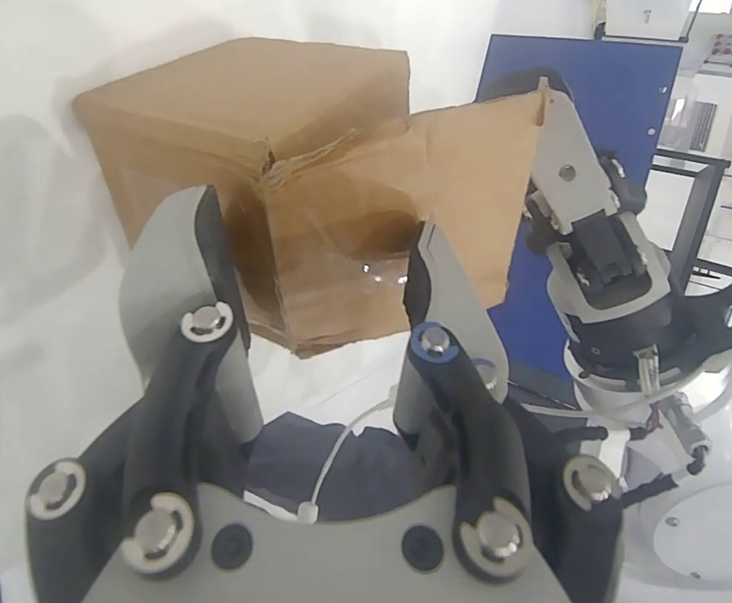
Where along the depth axis is the carton at (273, 145), counting from the camera? Tell me briefly.
Roughly 10.1 cm.
Estimate depth: the spot at (446, 88). Tell me briefly.
Maybe 39.8 cm.
distance from camera to the spot at (537, 346)? Answer in a sentence.
That's 57.6 cm.
